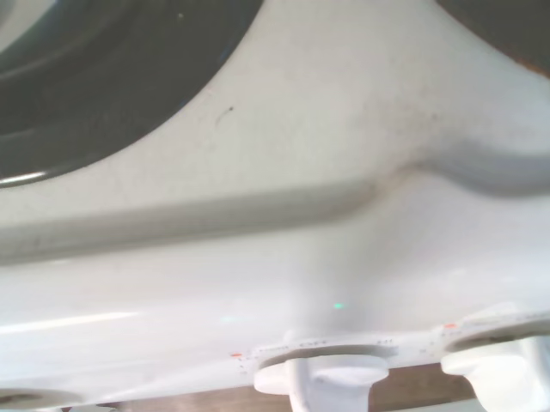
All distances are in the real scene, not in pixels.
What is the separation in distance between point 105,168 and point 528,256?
0.388 ft

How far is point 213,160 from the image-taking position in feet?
0.483

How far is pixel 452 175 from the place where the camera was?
137 mm

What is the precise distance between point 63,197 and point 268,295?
66 millimetres

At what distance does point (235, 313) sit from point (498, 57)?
10.1 centimetres

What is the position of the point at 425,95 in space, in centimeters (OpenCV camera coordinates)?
(4.0, -3.2, 14.4)

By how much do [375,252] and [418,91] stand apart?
0.047 m

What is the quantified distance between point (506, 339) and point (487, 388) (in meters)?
0.026

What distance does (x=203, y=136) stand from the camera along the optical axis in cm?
14.7

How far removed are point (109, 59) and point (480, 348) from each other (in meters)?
0.149

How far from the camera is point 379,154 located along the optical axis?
0.145 meters

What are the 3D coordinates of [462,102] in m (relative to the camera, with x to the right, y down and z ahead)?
(0.050, -0.030, 0.144)

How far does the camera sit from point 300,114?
0.478 feet

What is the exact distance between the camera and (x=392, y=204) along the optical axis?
0.136 metres

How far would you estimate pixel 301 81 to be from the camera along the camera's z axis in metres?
0.145

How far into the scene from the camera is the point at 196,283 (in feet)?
0.452

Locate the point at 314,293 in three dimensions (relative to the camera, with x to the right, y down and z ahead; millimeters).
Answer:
(9, 23, 139)

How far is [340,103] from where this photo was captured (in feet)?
0.477
